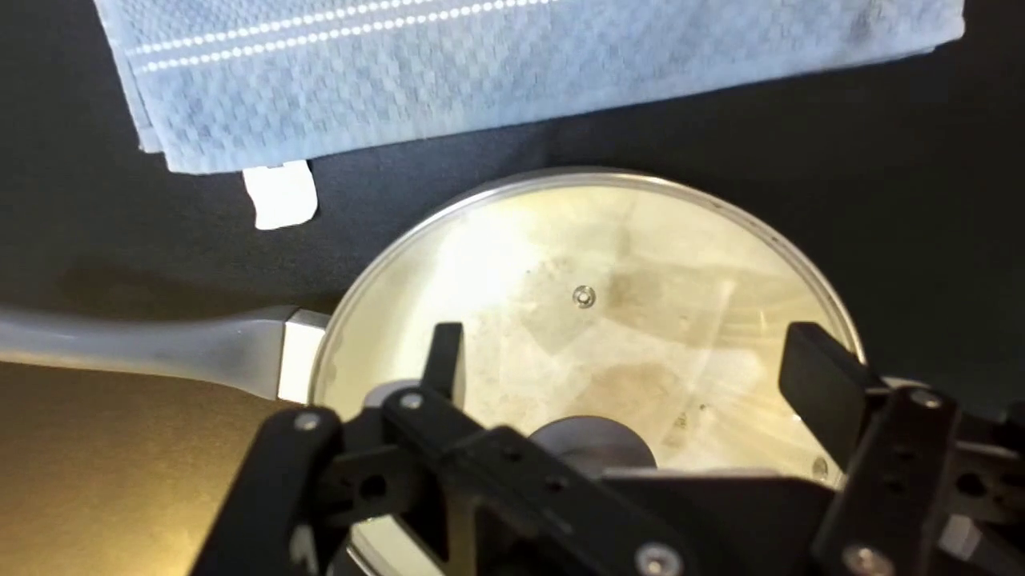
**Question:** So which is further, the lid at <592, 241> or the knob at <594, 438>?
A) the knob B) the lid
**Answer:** B) the lid

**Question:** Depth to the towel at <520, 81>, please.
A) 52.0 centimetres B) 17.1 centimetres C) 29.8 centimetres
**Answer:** C) 29.8 centimetres

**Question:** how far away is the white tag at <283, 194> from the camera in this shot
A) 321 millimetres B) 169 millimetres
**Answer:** A) 321 millimetres

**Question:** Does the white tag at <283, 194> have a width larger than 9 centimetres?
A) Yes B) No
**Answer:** B) No

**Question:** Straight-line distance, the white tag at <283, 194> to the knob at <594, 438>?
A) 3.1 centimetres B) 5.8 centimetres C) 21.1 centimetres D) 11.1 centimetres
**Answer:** C) 21.1 centimetres

